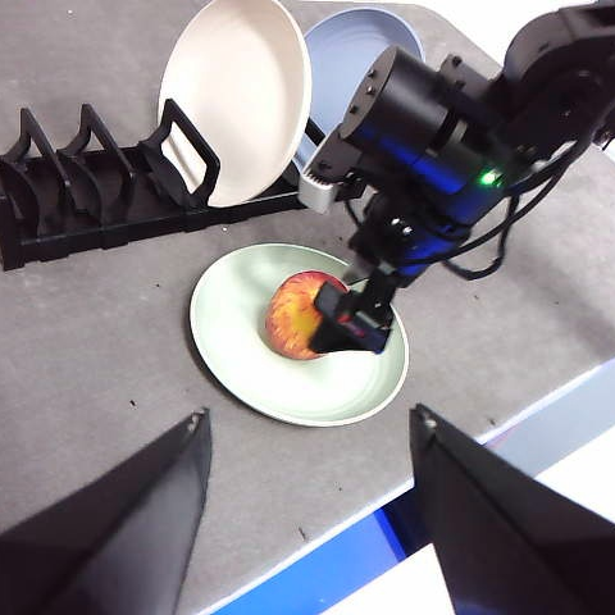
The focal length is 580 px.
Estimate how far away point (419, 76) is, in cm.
33.5
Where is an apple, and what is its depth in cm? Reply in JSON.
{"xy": [292, 317], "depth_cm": 47.0}
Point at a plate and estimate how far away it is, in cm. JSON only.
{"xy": [335, 390], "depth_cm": 50.1}
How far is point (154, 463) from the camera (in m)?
0.10
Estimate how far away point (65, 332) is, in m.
0.46
